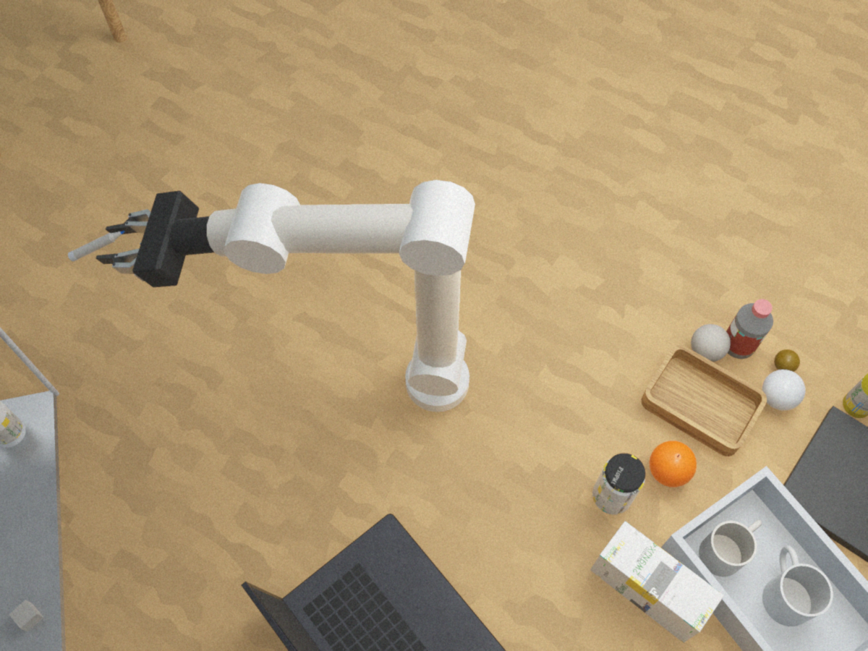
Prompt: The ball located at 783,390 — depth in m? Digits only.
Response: 1.56

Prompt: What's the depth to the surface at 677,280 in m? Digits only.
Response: 1.73

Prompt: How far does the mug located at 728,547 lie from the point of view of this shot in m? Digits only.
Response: 1.50

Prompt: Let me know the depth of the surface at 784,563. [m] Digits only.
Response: 1.46

